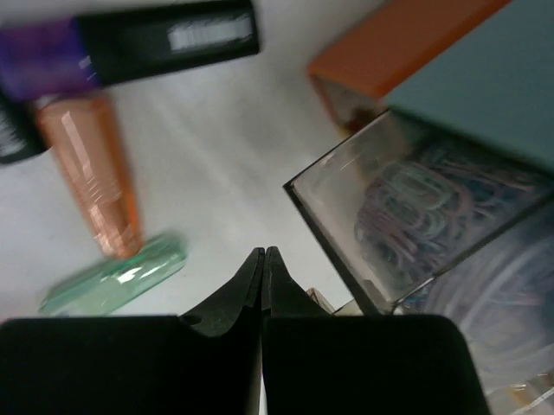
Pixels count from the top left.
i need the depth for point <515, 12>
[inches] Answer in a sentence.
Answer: The depth at point <515, 12> is 3.7 inches.
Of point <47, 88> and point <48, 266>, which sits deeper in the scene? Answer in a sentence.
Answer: Of point <47, 88> and point <48, 266>, the one sitting further away is point <48, 266>.
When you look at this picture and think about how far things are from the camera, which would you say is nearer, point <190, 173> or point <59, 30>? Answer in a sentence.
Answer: Of point <190, 173> and point <59, 30>, the lower depth value goes to point <59, 30>.
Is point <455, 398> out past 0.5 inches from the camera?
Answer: Yes
